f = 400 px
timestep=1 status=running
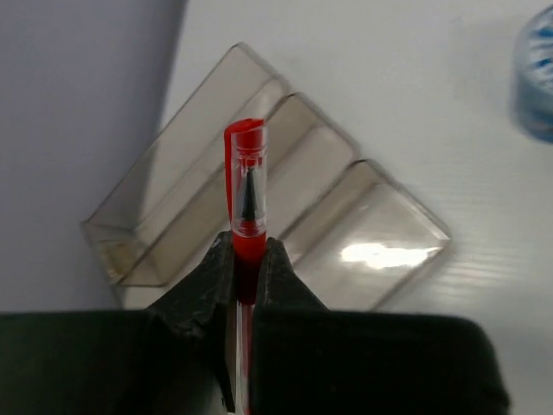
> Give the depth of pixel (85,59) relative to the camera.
0.401 meters
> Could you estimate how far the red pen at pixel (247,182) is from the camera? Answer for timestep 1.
0.109 meters
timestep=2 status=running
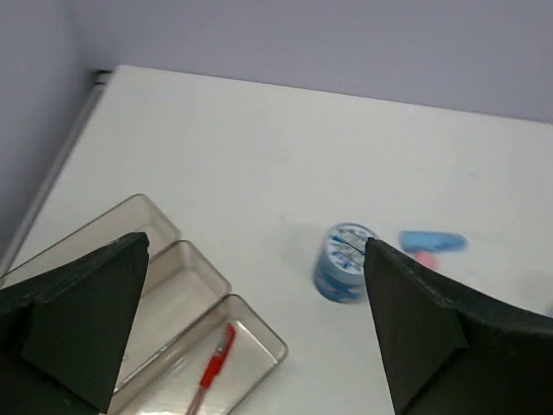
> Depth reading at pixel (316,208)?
0.522 meters
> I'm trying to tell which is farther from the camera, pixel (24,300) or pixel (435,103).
pixel (435,103)
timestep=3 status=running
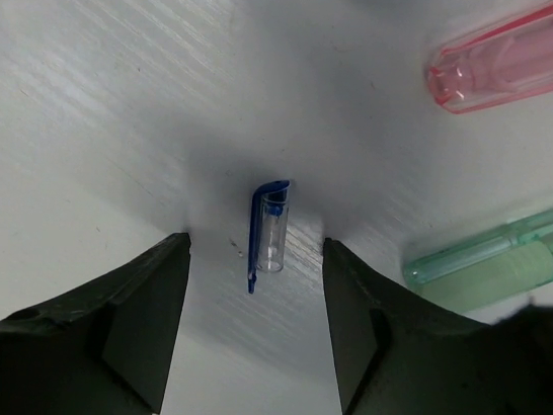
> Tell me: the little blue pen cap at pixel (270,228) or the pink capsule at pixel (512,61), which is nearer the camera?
the pink capsule
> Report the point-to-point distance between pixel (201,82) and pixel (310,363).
0.129 meters
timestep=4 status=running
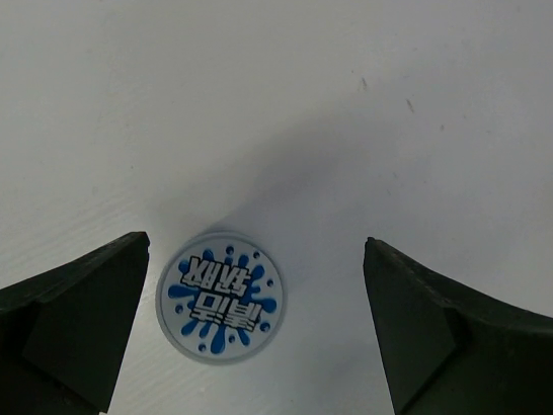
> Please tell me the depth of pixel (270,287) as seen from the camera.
0.195 meters
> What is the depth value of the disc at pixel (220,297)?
0.191 meters
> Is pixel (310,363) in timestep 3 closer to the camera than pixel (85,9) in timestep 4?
yep
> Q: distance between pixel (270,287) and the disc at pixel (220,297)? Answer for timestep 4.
0.025 meters
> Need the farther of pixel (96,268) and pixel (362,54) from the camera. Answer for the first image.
pixel (96,268)
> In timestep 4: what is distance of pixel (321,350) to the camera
0.267 meters
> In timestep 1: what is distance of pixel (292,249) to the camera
0.332 meters
